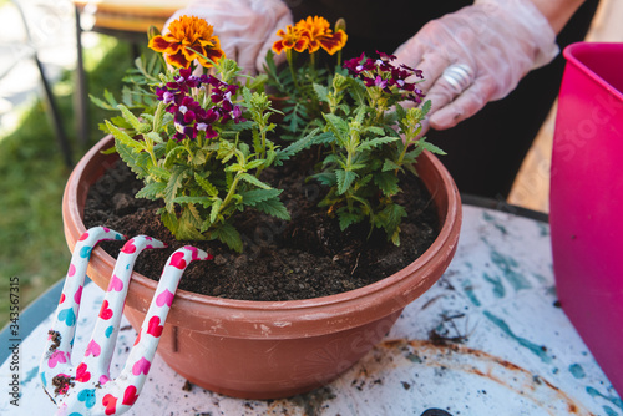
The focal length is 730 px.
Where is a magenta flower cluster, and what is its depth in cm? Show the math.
Pixel: (193, 107)
Opposite edges: (156, 95), (242, 112)
Apparent span = sqrt((242 - 156)^2 + (112 - 95)^2) = 88 px
Actual span: about 6.2 cm
Distance from the camera = focal length * actual span / apparent span = 730 * 6.2 / 88 = 51.4 cm
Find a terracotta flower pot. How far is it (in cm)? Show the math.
Pixel: (272, 328)
Opposite edges: (89, 275), (425, 290)
Apparent span = sqrt((425 - 89)^2 + (290 - 275)^2) = 336 px
Actual span: about 25.3 cm
Distance from the camera = focal length * actual span / apparent span = 730 * 25.3 / 336 = 55.0 cm
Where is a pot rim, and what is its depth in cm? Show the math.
Pixel: (305, 308)
Opposite edges: (70, 248), (440, 274)
Apparent span = sqrt((440 - 70)^2 + (274 - 248)^2) = 371 px
Actual span: about 27.4 cm
Distance from the camera = focal length * actual span / apparent span = 730 * 27.4 / 371 = 53.9 cm
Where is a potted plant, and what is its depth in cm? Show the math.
Pixel: (228, 181)
Opposite edges: (206, 24), (322, 382)
Apparent span = sqrt((322 - 206)^2 + (382 - 24)^2) = 376 px
Actual span: about 29.1 cm
Distance from the camera = focal length * actual span / apparent span = 730 * 29.1 / 376 = 56.5 cm
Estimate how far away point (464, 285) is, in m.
0.748
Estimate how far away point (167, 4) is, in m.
1.243
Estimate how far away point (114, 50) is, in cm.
190.5
